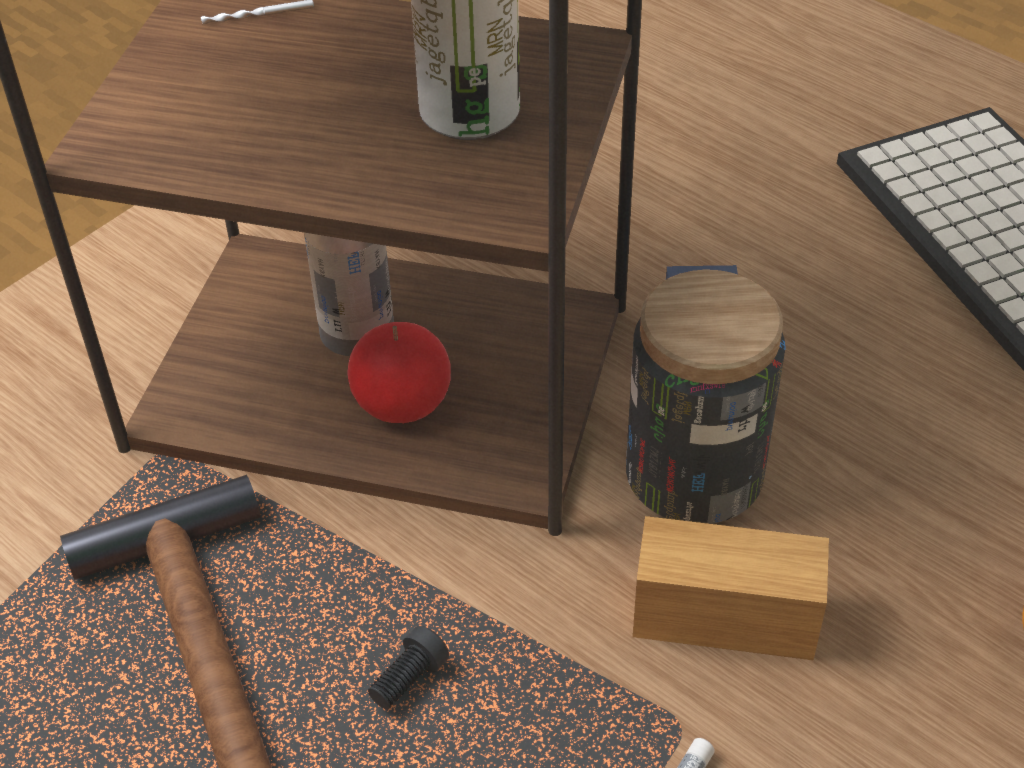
The bolt located at [409, 666] lies at roughly 81.9 centimetres from the camera.
In this image, the depth of the block located at [731, 588] is roughly 80.5 centimetres.
The real-world distance between the block located at [731, 588] and the jar located at [703, 395] is approximately 10.2 centimetres.
The spot at [456, 603] is at a depth of 86.6 centimetres.
Comparing the spot at [412, 267] and the jar located at [703, 395], the smaller distance from the camera belongs to the jar located at [703, 395].
